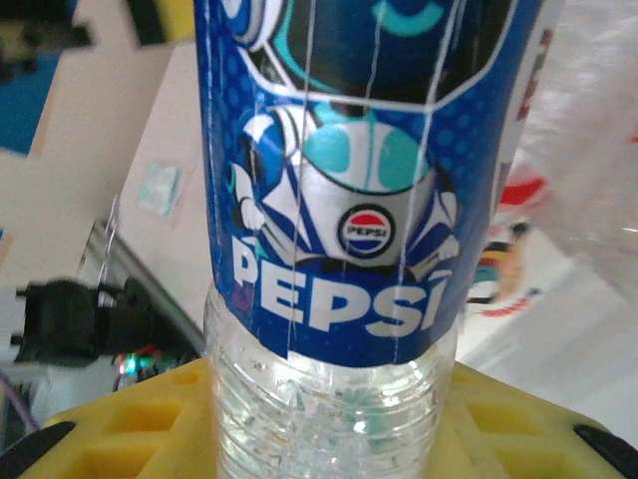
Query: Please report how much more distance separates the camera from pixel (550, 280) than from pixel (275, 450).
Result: 105 millimetres
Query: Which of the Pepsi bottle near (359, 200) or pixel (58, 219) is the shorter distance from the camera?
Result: the Pepsi bottle near (359, 200)
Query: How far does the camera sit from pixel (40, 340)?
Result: 376 millimetres
